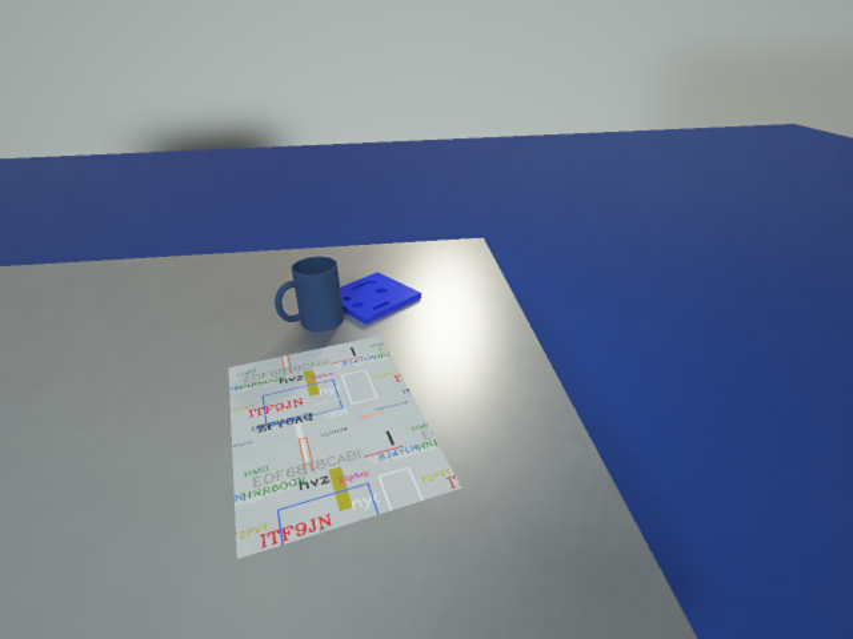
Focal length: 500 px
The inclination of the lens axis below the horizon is 31°.
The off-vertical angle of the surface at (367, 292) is 86°.
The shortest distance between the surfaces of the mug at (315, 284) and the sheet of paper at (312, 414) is 4.3 cm.
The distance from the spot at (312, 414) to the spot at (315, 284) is 20.0 cm.
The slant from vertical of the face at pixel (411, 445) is 90°.
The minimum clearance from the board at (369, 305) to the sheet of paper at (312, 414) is 3.8 cm.
